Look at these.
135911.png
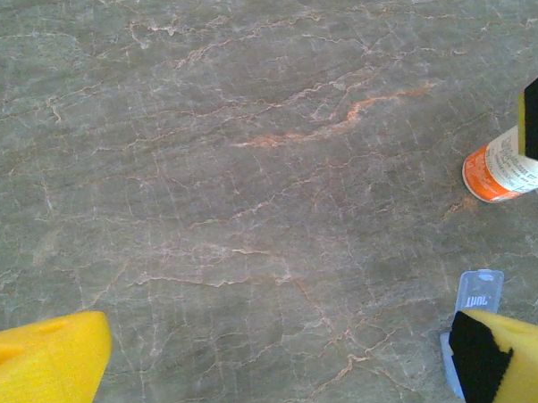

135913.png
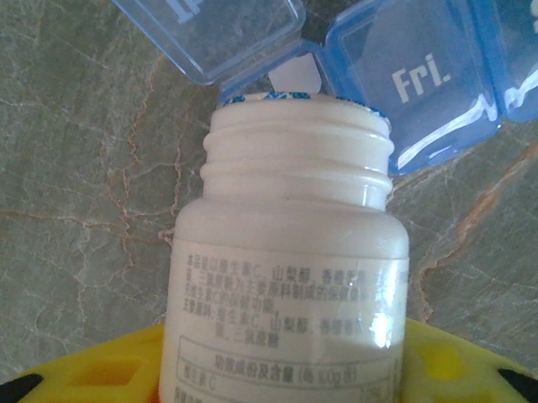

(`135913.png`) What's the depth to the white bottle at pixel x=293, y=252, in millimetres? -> 57
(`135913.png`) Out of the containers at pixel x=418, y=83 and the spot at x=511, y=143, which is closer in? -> containers at pixel x=418, y=83
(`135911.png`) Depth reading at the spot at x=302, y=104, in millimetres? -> 279
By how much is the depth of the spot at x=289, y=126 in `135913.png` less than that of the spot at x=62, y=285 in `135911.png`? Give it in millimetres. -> 160
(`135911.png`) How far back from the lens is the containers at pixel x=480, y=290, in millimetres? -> 213
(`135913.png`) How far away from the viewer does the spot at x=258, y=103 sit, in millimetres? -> 62
